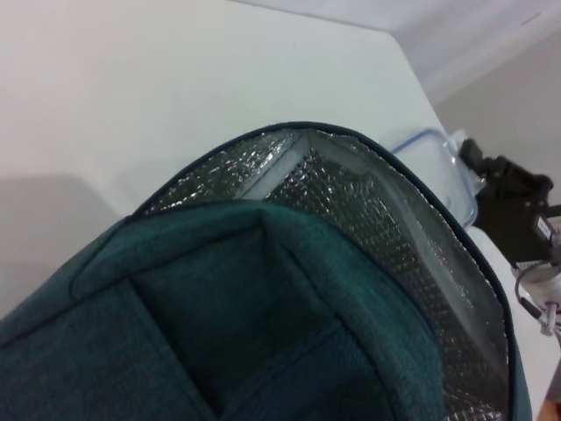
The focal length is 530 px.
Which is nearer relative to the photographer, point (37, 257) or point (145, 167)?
point (37, 257)

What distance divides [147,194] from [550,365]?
2.284 ft

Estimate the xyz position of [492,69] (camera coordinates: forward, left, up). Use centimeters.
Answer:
(140.2, -56.5, 37.2)

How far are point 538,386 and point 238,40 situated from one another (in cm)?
60.7

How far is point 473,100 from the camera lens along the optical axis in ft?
4.800

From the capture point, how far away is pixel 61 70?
0.370 m

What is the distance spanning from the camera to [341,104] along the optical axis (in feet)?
2.126

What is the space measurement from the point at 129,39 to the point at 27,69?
0.333 ft

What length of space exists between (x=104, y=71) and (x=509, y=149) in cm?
130.7

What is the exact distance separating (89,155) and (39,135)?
3.4 centimetres

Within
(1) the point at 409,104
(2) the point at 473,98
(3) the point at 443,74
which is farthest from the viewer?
(2) the point at 473,98

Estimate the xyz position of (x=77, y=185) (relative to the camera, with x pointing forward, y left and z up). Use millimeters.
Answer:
(343, 126, 17)

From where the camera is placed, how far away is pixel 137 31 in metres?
0.440

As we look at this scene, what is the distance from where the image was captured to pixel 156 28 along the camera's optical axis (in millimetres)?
458

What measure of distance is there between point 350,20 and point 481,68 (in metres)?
0.745

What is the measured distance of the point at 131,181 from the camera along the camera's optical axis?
376 millimetres

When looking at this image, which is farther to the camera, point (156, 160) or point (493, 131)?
point (493, 131)

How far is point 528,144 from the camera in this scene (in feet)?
4.702

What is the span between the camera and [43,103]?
0.349m

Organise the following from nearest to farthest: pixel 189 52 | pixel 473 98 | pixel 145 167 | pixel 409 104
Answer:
pixel 145 167
pixel 189 52
pixel 409 104
pixel 473 98

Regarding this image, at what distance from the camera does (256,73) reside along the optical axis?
0.542m

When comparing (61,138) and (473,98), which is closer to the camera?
(61,138)

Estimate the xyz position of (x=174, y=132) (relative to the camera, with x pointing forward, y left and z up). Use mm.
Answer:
(426, 80, 64)
